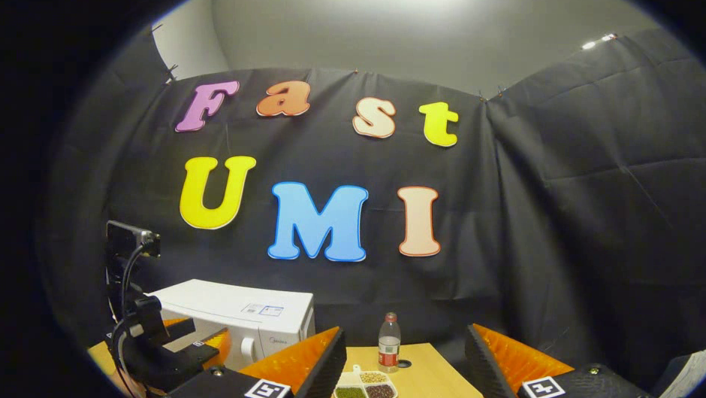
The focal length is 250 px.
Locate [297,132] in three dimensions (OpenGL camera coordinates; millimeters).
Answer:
(-229, 304, -923)

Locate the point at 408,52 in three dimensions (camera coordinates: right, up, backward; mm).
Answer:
(342, 1331, -1550)

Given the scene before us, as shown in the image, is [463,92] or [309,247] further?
[463,92]

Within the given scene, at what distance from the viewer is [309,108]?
961mm

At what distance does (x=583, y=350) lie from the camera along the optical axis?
0.330 meters

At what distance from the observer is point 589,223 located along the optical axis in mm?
466

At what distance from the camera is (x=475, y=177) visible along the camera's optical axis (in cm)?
93.9

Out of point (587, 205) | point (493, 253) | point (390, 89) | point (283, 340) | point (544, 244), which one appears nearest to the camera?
point (283, 340)

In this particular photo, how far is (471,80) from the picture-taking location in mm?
1487

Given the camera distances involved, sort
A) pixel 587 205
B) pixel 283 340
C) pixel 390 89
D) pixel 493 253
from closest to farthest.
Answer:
pixel 283 340
pixel 587 205
pixel 493 253
pixel 390 89

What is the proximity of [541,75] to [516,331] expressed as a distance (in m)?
1.246

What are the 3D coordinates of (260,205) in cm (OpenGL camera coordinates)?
(-33.3, -1.5, -82.8)

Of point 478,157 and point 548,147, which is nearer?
point 548,147

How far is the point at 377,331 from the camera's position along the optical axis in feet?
2.392

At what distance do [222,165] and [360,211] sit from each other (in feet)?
1.911

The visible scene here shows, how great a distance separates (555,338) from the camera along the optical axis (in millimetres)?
453

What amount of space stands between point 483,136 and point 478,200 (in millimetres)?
380

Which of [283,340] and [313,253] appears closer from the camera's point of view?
[283,340]

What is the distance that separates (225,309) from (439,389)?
56.1cm

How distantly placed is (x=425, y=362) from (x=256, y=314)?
1.690 feet

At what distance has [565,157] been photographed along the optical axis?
1.942 feet

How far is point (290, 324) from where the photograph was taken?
1.323ft

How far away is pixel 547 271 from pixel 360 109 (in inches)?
40.86
